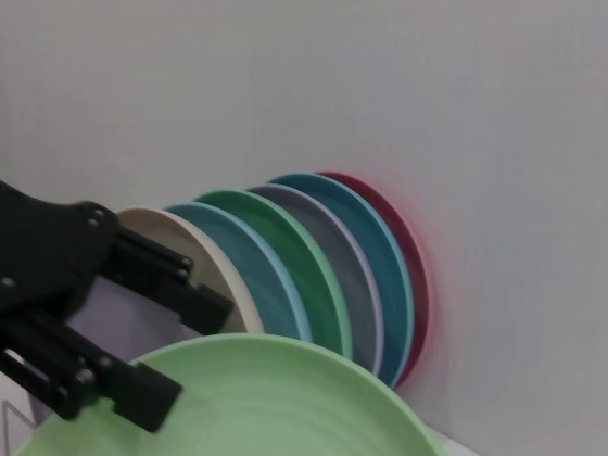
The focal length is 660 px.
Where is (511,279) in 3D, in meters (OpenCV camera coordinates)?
(0.141, 0.035, 0.444)

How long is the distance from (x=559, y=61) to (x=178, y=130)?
1.285 feet

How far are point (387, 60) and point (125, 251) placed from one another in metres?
0.257

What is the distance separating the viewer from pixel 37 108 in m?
0.855

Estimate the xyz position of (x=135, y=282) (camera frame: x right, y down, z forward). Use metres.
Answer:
(-0.080, 0.026, 0.315)

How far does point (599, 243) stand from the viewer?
0.398 meters

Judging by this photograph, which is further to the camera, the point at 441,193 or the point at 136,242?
the point at 441,193

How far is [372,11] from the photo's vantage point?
474mm

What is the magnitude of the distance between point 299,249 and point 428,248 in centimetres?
12.7

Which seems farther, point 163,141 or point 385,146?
point 163,141

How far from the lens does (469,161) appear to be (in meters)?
0.446

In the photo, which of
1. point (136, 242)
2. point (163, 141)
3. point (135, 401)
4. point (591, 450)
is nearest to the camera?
point (135, 401)

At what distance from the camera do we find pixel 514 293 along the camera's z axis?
0.446 m

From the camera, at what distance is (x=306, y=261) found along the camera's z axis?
399mm

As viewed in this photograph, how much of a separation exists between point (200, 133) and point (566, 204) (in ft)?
1.189

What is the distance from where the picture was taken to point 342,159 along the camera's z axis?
0.525 m

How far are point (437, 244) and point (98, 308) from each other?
23.8 cm

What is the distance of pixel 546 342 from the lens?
0.437 m

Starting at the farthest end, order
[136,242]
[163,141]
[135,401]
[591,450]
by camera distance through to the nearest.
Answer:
[163,141] > [591,450] > [136,242] > [135,401]

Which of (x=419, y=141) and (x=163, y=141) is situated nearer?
(x=419, y=141)

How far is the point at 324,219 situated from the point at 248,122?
7.50 inches

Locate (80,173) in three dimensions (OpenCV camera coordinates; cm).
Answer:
(-27.4, -6.7, 82.0)

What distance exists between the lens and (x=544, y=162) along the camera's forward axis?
41.1 cm
